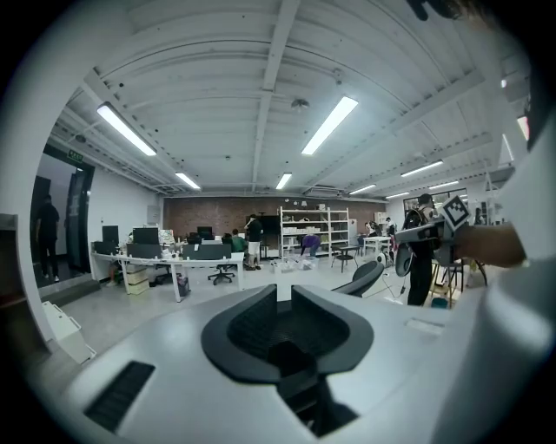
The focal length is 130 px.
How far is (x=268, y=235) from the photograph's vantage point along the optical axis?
194.90 inches

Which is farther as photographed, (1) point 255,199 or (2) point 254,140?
(1) point 255,199

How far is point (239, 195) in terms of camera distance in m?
4.765

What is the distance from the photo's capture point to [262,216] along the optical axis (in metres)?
4.839

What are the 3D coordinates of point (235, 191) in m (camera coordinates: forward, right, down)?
(4.765, -1.686, -1.154)

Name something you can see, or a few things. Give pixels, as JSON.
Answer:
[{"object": "chair", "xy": [367, 277]}]

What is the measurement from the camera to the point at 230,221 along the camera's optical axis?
4.741m

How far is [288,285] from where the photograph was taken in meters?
2.684

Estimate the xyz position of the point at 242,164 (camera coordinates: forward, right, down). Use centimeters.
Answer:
(323.6, -99.2, -151.4)

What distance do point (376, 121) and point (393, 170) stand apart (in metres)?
2.536

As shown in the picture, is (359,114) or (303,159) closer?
(359,114)

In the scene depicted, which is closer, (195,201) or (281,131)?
(281,131)

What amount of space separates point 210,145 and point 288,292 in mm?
3342

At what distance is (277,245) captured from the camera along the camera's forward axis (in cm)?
501.2

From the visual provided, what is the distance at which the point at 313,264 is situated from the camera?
3650 millimetres

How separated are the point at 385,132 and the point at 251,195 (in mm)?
4361

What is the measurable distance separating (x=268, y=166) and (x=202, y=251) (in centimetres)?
268.4

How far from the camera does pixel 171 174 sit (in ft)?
10.537
